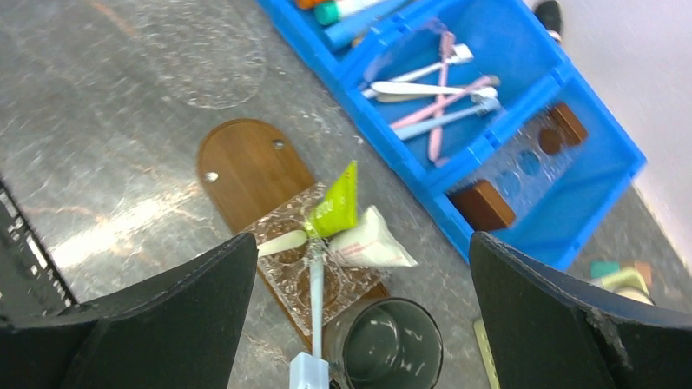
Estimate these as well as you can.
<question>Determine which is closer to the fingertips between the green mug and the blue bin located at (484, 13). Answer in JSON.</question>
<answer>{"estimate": "green mug"}</answer>
